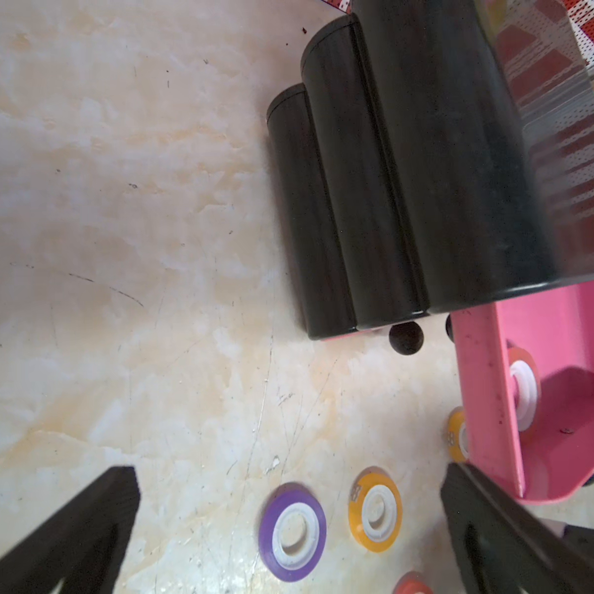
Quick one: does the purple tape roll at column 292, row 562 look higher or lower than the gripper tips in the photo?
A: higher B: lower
B
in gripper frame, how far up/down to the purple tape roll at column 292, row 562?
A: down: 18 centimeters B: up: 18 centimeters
A
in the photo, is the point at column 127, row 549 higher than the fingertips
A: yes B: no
B
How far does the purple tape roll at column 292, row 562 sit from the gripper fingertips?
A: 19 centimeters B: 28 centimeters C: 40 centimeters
A
